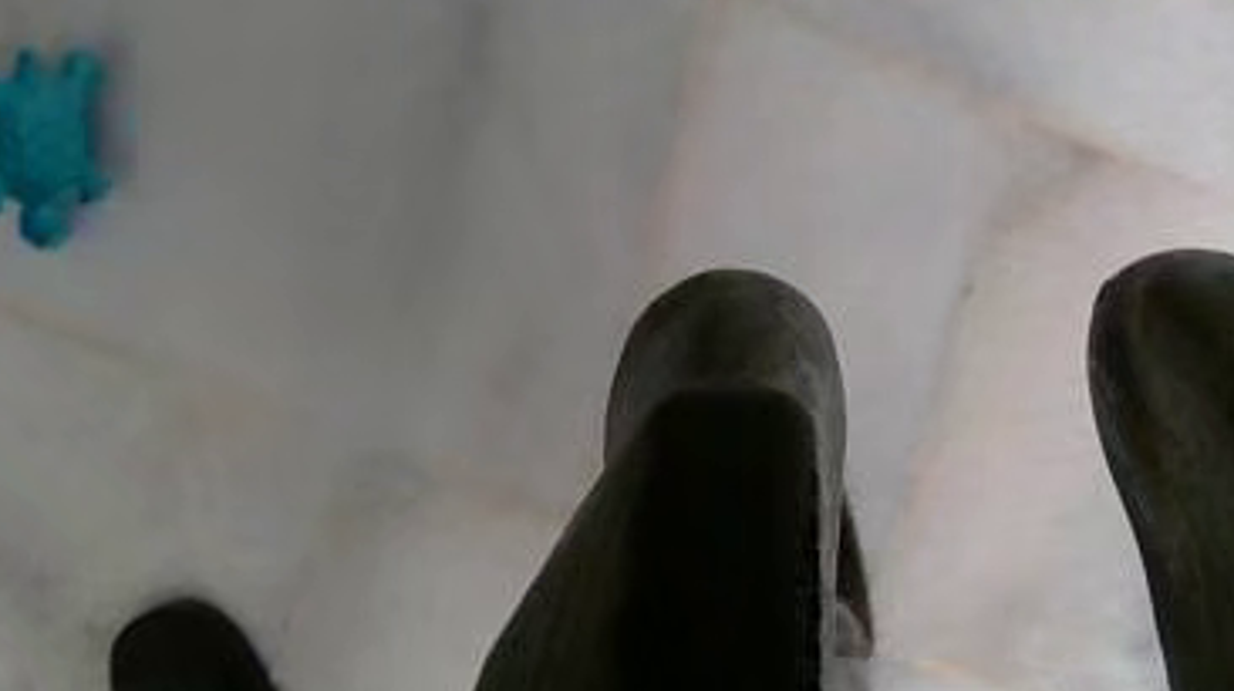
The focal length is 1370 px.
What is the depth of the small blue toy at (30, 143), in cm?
64.3
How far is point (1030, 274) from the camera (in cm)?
64.0
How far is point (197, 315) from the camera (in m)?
0.648
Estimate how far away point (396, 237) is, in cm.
64.7
